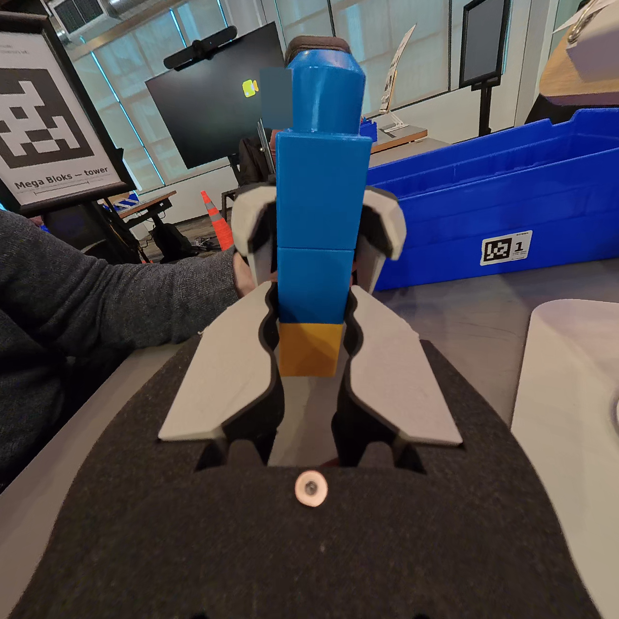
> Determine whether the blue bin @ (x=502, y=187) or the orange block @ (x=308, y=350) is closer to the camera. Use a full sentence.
When the blue bin @ (x=502, y=187) and the orange block @ (x=308, y=350) are compared by distance to the camera, the closer is the orange block.
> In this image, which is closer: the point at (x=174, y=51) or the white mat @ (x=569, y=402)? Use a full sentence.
Between the point at (x=174, y=51) and the white mat @ (x=569, y=402), the one more in the foreground is the white mat @ (x=569, y=402).
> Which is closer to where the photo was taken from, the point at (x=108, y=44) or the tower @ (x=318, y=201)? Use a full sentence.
Of the two, the point at (x=108, y=44) and the tower @ (x=318, y=201), the one nearest the camera is the tower @ (x=318, y=201).
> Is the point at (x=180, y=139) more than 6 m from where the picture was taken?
Nope
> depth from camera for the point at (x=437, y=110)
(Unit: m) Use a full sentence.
The z-distance from the camera to the point at (x=437, y=110) is 3.989 m.
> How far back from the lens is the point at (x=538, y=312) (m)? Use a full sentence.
The picture puts the point at (x=538, y=312) at a depth of 0.217 m.
